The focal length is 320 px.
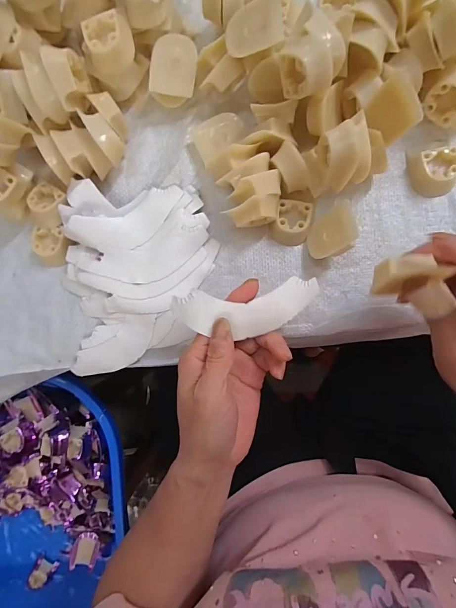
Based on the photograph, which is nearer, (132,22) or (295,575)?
(295,575)

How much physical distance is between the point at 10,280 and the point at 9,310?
31mm

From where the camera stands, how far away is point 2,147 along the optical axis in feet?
0.825

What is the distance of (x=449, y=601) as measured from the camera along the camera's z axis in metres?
0.188

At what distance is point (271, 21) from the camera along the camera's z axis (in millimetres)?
237

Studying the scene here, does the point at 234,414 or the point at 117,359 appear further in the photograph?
the point at 117,359

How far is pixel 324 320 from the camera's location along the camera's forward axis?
287 mm

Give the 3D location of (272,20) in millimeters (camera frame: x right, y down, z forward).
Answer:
(33, -212, 237)

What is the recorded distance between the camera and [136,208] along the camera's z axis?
0.295 meters

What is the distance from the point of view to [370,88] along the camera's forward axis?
248 mm

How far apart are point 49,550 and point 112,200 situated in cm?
63.9

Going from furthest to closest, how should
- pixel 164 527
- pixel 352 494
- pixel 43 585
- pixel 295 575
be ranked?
pixel 43 585 → pixel 352 494 → pixel 164 527 → pixel 295 575

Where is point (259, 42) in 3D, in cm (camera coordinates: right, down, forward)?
(2.4, -20.1, 24.4)

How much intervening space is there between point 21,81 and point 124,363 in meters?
0.250

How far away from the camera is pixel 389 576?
204 mm

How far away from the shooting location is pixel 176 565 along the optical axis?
251 mm

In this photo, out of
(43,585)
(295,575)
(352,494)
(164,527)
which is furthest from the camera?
(43,585)

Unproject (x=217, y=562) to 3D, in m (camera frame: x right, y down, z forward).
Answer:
(-0.010, 0.240, 0.294)

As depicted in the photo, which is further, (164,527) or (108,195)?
(108,195)

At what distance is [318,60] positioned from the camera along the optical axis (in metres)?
0.218

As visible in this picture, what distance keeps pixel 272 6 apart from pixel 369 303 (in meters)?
0.245

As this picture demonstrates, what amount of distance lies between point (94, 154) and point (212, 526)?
1.100 ft

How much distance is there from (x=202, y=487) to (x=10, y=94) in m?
0.346
